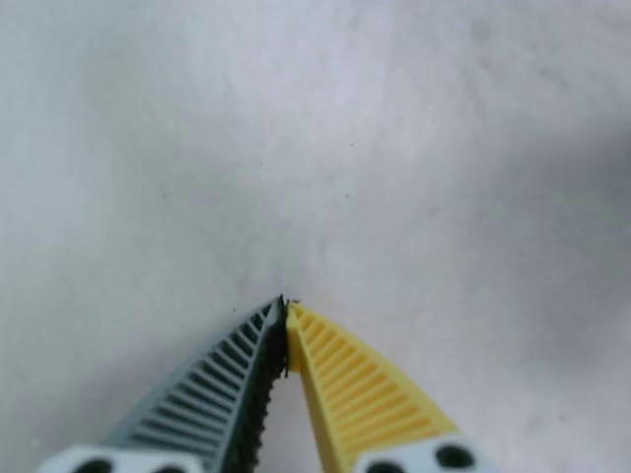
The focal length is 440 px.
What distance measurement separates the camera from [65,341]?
0.14m

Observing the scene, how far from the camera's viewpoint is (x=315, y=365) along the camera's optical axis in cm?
10.1

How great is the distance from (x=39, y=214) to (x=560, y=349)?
16.9cm

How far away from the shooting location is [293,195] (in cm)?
14.2

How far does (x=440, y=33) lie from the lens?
0.15 meters

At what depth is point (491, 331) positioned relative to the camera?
133 millimetres

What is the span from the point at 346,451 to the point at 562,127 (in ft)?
0.39

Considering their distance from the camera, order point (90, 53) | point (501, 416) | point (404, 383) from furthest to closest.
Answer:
point (90, 53), point (501, 416), point (404, 383)

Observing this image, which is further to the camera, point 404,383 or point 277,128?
point 277,128

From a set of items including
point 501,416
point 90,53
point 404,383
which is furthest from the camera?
point 90,53

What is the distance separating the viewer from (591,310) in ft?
0.43

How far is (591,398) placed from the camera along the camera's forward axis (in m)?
0.13

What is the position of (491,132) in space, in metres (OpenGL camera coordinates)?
(0.055, 0.033, -0.140)

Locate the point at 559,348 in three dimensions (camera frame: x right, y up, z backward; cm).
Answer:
(7.1, -3.2, -13.1)

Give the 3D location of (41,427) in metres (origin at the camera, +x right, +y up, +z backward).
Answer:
(-0.086, -0.059, -0.139)

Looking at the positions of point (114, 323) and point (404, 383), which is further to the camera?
point (114, 323)

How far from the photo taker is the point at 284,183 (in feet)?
0.47

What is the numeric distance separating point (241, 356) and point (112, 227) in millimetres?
72

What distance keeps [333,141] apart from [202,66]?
0.170ft

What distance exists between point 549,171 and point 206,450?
4.84 inches

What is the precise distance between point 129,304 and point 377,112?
100 millimetres

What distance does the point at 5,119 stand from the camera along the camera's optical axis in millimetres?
154

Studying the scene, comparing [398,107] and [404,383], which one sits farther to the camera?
[398,107]
